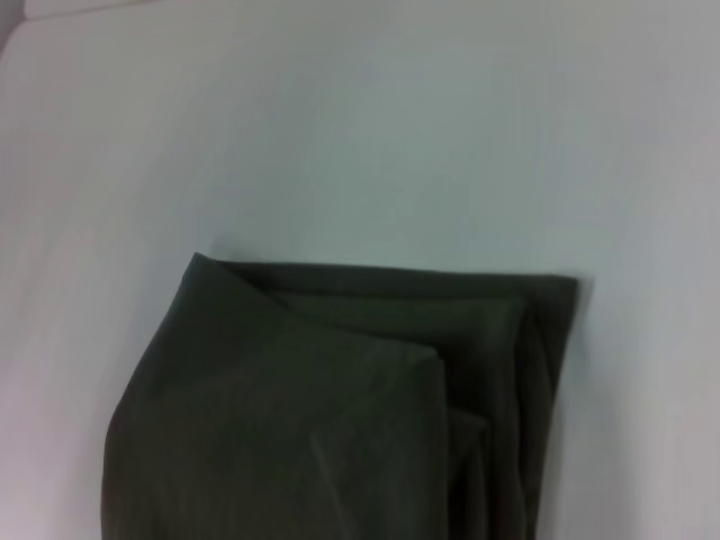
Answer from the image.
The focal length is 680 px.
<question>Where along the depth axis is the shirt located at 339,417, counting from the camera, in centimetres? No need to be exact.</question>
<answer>That's 34 centimetres.</answer>
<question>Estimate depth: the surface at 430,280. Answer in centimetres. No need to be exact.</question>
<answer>36 centimetres, roughly.</answer>
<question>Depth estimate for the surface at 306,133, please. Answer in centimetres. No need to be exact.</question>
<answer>The depth is 45 centimetres.</answer>
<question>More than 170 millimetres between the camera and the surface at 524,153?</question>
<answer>yes</answer>
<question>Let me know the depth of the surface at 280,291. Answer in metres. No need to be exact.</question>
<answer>The surface at 280,291 sits about 0.41 metres away.</answer>
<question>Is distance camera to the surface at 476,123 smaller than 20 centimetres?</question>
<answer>no</answer>
